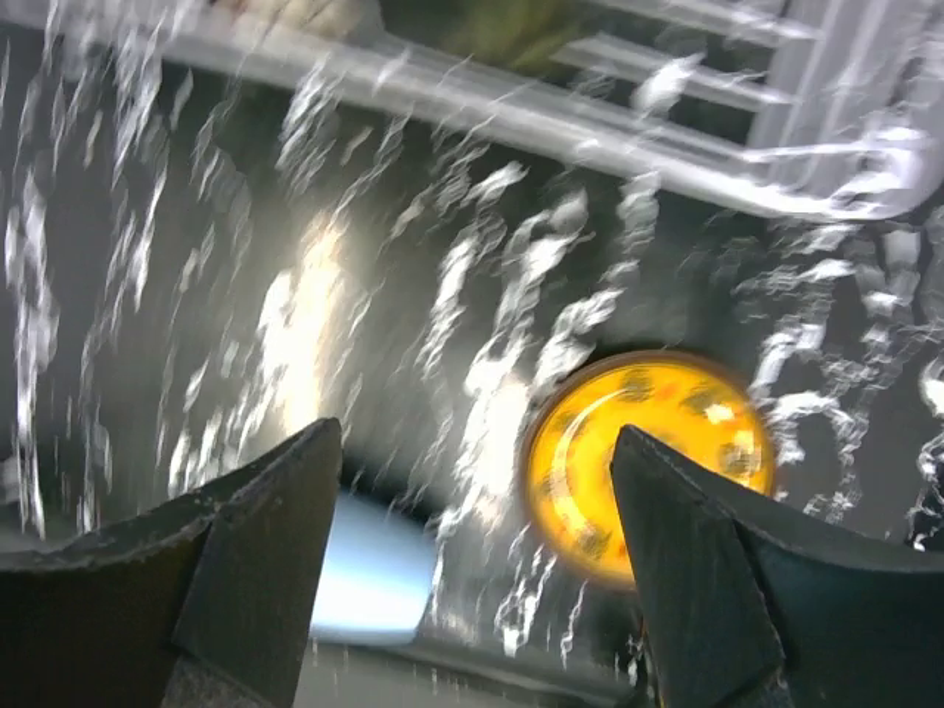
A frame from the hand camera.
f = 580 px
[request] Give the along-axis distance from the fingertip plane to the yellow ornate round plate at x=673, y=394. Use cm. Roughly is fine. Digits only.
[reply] 12
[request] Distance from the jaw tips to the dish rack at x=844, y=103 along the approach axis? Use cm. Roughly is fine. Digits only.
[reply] 21
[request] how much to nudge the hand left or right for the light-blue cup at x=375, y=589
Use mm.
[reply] left by 54
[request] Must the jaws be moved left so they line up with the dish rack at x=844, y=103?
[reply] no
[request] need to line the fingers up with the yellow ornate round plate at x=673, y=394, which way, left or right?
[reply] right
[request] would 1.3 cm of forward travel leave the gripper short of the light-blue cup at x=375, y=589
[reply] yes
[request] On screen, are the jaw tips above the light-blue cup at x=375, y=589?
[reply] yes
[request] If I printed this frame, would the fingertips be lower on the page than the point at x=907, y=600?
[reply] no
